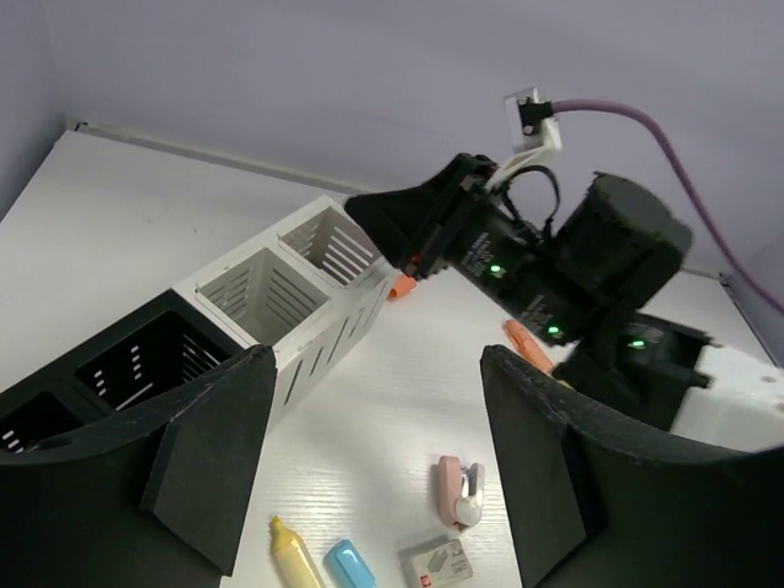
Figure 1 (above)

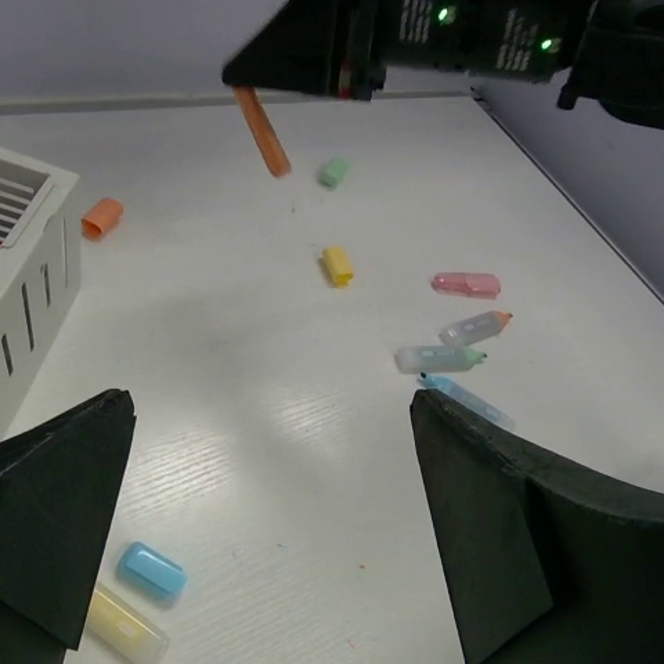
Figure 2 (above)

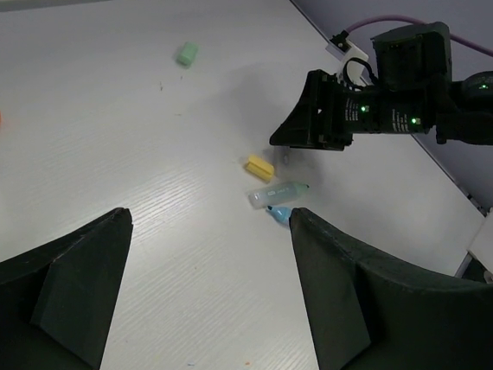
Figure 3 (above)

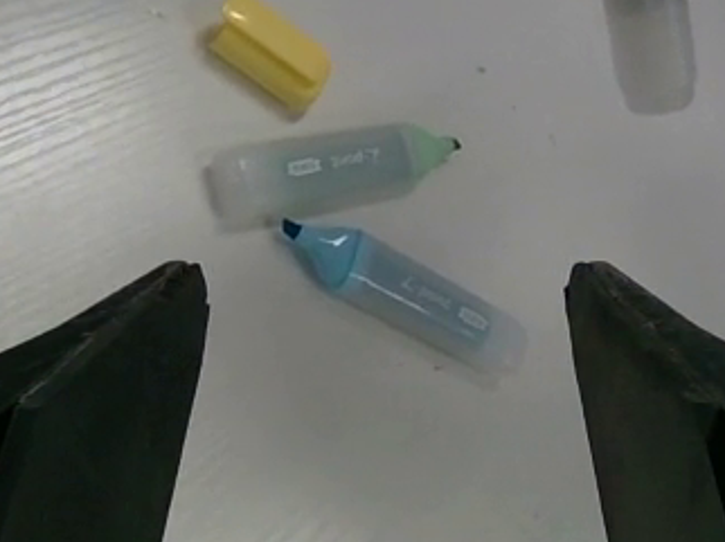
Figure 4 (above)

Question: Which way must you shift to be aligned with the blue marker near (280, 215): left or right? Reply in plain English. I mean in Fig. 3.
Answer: Aligning the TCP with the blue marker near (280, 215) requires a shift to the right.

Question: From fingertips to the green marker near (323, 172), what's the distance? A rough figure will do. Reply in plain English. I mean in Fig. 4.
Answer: The distance separating the green marker near (323, 172) from the fingertips is 15 centimetres.

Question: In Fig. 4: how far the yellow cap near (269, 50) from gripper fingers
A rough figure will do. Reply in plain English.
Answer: The distance from the fingertips to the yellow cap near (269, 50) is 16 centimetres.

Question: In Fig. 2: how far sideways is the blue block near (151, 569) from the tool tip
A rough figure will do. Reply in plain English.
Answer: The left/right gap between the gripper fingers and the blue block near (151, 569) measures 9 centimetres left.

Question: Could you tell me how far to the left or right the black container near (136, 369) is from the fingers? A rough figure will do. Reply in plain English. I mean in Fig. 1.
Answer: The lateral shift required before the jaws line up with the black container near (136, 369) is 19 centimetres left.

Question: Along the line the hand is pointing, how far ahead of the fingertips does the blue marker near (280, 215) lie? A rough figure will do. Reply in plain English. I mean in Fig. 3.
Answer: The fingertips would draw even with the blue marker near (280, 215) after a forward move of 17 centimetres.

